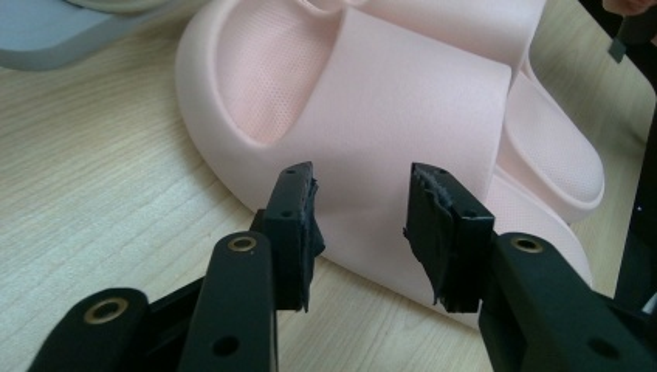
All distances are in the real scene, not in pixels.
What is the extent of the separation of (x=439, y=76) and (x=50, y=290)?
6.85 inches

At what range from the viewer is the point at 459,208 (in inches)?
3.14

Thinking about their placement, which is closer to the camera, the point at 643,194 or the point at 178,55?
the point at 178,55

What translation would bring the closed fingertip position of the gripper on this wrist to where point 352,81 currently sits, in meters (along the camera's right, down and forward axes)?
(0.000, -0.048, 0.035)

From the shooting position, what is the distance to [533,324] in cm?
5.6

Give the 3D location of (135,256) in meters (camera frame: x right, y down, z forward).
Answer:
(-0.076, 0.028, 0.132)

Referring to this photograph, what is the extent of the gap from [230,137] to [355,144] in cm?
5.3

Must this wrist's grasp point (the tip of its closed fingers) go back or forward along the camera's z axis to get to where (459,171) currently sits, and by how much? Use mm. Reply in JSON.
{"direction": "forward", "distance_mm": 26}

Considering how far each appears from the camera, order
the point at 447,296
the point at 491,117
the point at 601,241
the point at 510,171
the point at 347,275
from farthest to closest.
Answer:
the point at 601,241, the point at 510,171, the point at 347,275, the point at 491,117, the point at 447,296

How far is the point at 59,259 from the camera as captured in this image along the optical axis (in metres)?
0.121

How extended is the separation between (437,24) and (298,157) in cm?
10.1

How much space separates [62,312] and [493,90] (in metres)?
0.192

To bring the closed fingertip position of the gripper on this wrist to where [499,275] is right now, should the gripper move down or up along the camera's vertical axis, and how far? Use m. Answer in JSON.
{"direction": "down", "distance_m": 0.017}

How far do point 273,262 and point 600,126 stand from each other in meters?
0.390

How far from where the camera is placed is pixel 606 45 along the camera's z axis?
1.355 ft

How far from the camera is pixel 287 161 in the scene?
0.441 ft

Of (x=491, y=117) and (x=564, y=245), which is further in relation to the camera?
(x=564, y=245)

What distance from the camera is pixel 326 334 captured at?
0.152 metres

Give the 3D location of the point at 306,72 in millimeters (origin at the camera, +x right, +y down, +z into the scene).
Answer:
(-11, -56, 166)

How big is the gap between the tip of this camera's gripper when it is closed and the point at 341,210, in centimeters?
3.7

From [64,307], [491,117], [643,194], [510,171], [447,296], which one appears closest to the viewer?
[447,296]

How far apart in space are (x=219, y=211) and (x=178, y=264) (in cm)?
2.8

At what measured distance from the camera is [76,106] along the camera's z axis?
0.141 m

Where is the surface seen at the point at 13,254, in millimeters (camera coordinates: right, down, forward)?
(-110, 24, 117)

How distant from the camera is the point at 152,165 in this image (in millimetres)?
146

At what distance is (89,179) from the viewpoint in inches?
5.28
